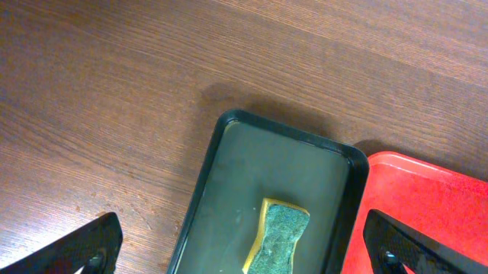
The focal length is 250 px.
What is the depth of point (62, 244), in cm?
6.8
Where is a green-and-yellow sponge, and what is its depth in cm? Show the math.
Position in the image: (281, 240)
Edges: (256, 235), (296, 247)
Apparent size = √((296 - 256)² + (247 - 235)²) = 42 px
Physical size ≈ 4.9 cm
Distance = focal length · physical size / apparent size = 250 · 4.9 / 42 = 29.2 cm
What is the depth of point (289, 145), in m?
0.328
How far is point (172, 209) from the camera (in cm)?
31.6
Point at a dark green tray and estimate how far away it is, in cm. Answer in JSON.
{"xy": [244, 152], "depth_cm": 32.5}
